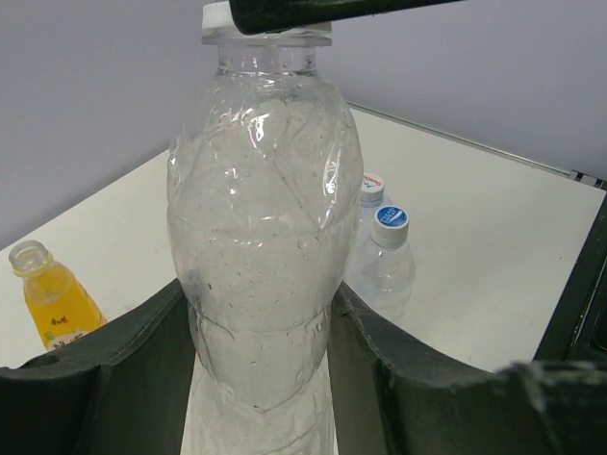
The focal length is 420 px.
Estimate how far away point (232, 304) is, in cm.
10.3
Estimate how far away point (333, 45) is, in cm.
93.5
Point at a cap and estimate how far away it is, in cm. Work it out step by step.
Location: (391, 223)
Edges: (385, 248), (395, 207)
Span in pixels = sqrt((395 - 385)^2 + (248 - 207)^2) = 42 px
Actual span: about 3.6 cm
Distance = focal length * actual span / span in pixels = 420 * 3.6 / 42 = 36.0 cm
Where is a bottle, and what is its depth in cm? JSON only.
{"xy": [67, 316], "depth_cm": 37.4}
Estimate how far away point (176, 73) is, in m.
0.783
